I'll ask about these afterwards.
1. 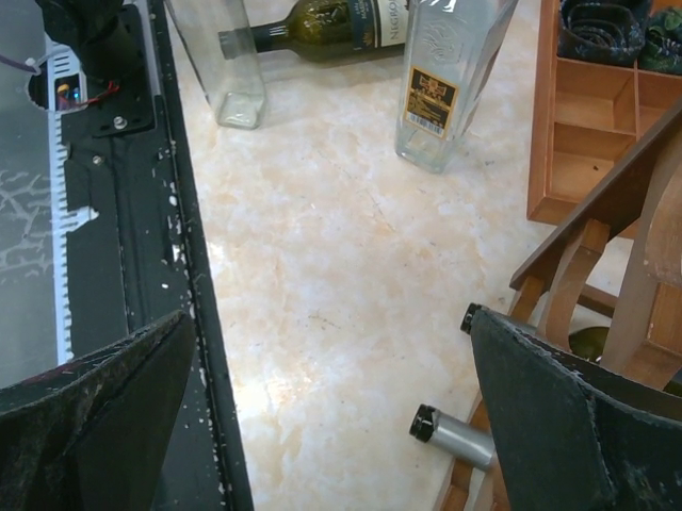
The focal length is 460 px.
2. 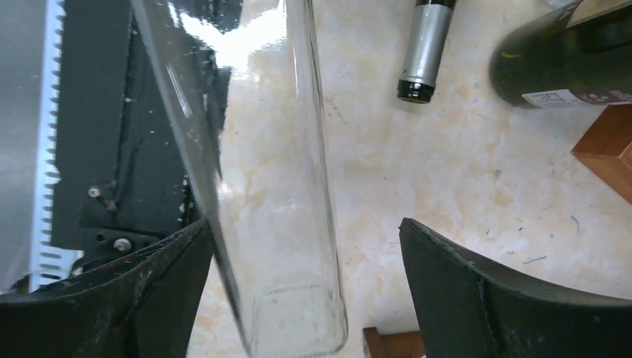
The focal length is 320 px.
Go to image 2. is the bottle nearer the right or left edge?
right
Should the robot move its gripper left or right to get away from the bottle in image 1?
left
